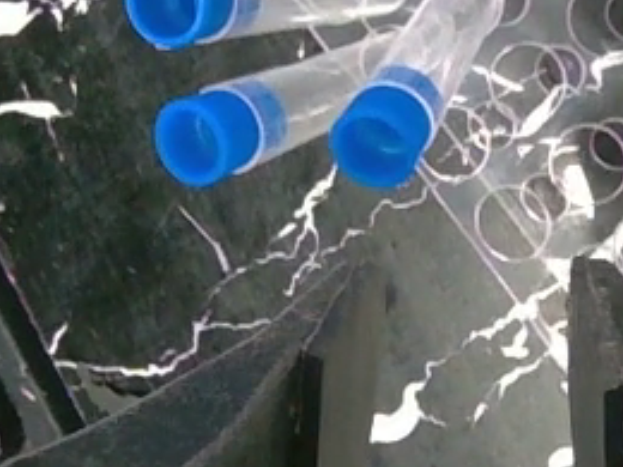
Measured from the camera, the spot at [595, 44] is 20.8 centimetres away.
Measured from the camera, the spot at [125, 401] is 28.1 centimetres away.
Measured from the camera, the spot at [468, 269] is 23.3 centimetres away.
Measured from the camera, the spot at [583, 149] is 21.4 centimetres away.
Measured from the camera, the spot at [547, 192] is 22.0 centimetres away.
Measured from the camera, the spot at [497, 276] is 23.0 centimetres away.
